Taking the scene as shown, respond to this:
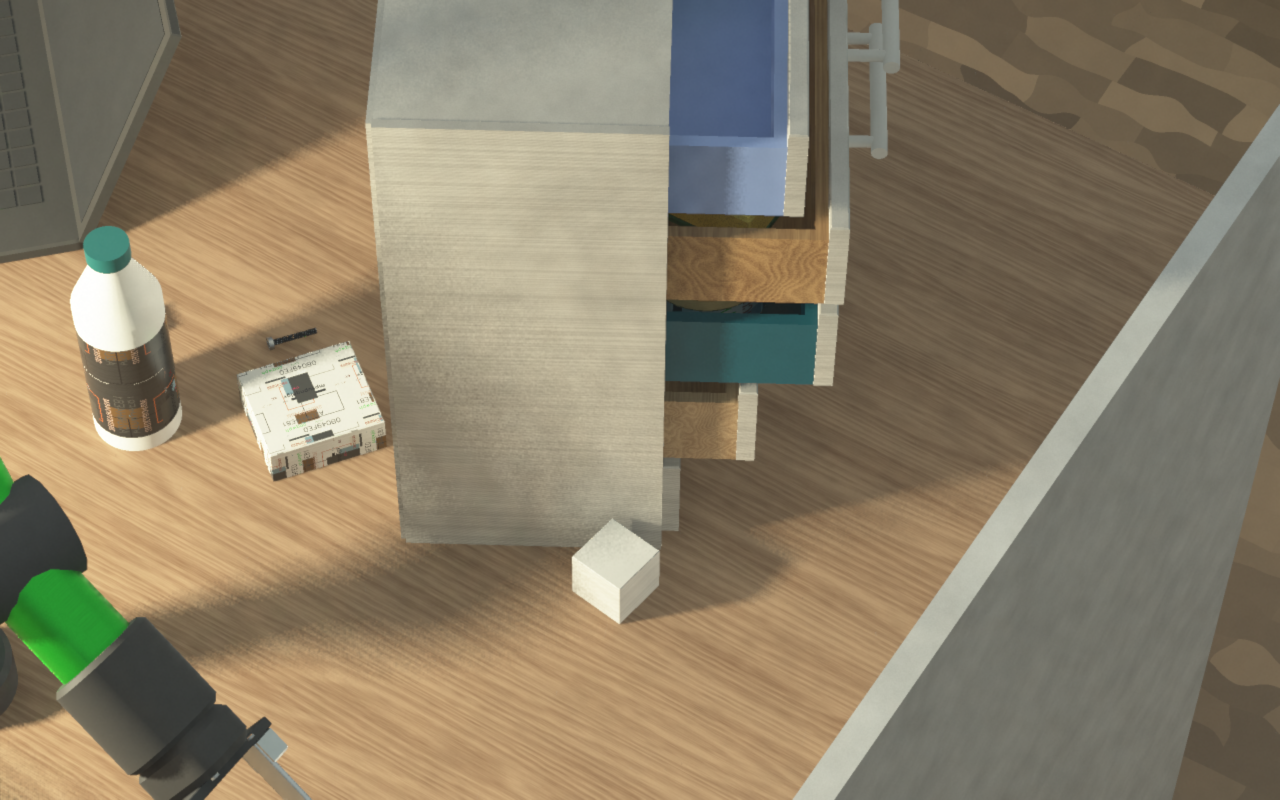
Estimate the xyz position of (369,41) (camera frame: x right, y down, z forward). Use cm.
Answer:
(-20.5, -27.2, 257.7)

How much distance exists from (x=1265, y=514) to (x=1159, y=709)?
21.55 inches

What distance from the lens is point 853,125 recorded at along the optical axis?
252.8cm

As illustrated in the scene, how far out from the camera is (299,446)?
2.307m

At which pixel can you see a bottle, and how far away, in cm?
(125,345), 224.9 cm

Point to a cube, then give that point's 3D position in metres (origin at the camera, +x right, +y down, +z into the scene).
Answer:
[615, 571], at (-0.016, 0.113, 2.233)

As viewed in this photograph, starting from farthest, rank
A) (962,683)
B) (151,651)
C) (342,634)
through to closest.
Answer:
(342,634)
(962,683)
(151,651)

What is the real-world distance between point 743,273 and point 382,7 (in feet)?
0.895

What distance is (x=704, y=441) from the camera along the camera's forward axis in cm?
221.6

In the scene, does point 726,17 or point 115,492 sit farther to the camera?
point 115,492

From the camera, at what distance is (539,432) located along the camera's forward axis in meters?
2.193

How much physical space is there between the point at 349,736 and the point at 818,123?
501 mm

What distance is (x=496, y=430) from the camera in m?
2.193

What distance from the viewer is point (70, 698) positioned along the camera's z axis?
172.7cm

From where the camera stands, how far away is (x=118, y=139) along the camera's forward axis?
2.380 meters

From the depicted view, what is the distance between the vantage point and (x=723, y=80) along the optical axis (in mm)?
2095

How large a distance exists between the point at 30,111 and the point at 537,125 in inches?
26.70

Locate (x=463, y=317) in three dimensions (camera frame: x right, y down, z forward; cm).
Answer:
(-10.9, -5.1, 210.1)

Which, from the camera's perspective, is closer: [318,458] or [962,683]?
[962,683]
